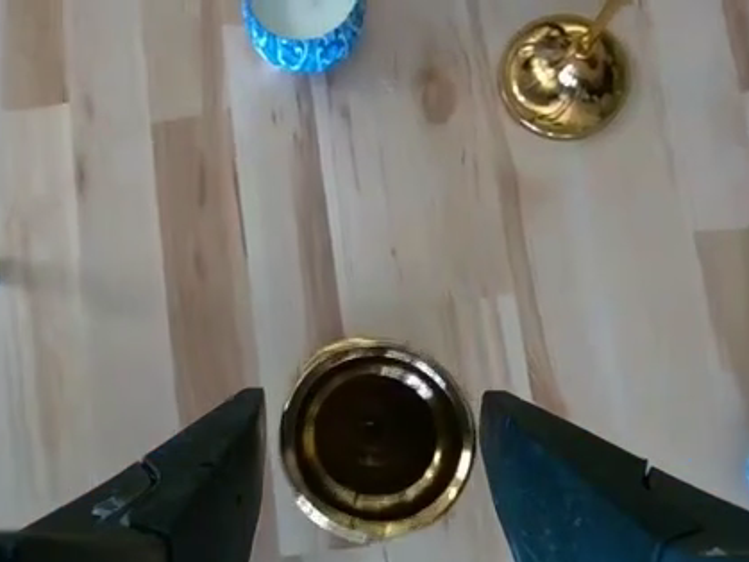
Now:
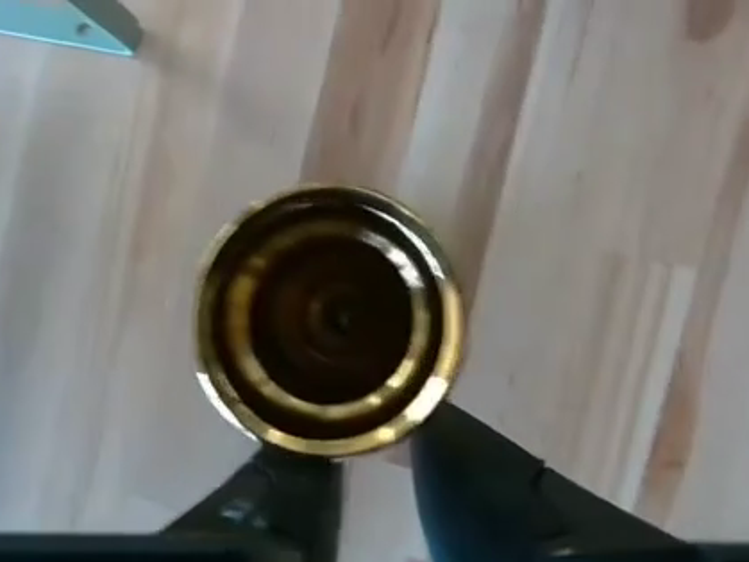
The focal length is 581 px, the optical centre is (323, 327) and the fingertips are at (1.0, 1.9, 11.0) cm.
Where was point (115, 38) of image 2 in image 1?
out of view
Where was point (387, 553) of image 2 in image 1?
out of view
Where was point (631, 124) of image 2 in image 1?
[416, 198]
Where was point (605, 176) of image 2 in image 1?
[412, 244]
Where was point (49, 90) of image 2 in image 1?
out of view
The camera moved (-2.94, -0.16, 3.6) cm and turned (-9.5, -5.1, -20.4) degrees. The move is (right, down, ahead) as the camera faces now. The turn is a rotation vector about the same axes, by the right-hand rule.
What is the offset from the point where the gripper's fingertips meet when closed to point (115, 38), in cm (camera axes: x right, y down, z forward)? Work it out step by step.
Same point in image 1: out of view, so can't triangulate
Estimated depth ≈ 25.0 cm
Right of the camera ≈ -9.1 cm
Down from the camera ≈ -12.6 cm
From the fingertips = (right, down, depth) - fingertips = (-9.1, -12.6, 25.0) - (1.0, 1.9, 11.0) = (-10.1, -14.5, 14.0) cm
Would the fingertips close on that exact spot? no
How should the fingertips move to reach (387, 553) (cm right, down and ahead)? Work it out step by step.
Same point in image 1: out of view, so can't triangulate
Estimated depth ≈ 26.1 cm
Right of the camera = (x - centre x) * depth / focal length = (387 - 323) * 26.1 / 581 = 2.9 cm
Down from the camera = (y - centre y) * depth / focal length = (553 - 327) * 26.1 / 581 = 10.2 cm
From the fingertips = (right, down, depth) - fingertips = (2.9, 10.2, 26.1) - (1.0, 1.9, 11.0) = (1.9, 8.3, 15.1) cm
Would the fingertips close on that exact spot? no
